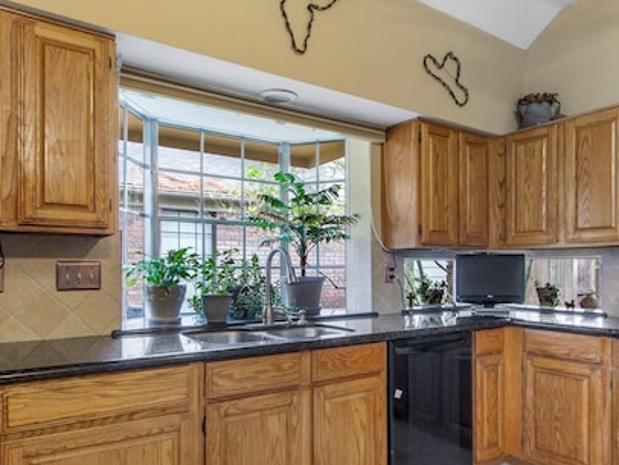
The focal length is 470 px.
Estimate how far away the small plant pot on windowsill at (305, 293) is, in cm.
279.1
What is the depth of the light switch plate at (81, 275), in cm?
206.8
